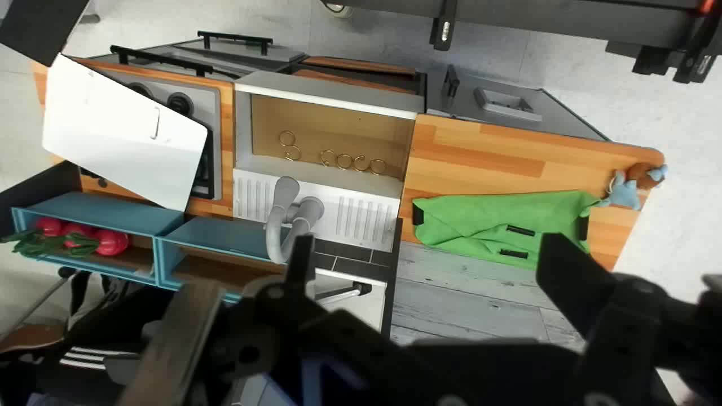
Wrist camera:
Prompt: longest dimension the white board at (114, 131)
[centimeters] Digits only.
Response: 32.3

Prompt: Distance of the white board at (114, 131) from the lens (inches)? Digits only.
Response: 31.7

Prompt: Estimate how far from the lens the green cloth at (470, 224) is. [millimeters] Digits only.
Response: 754

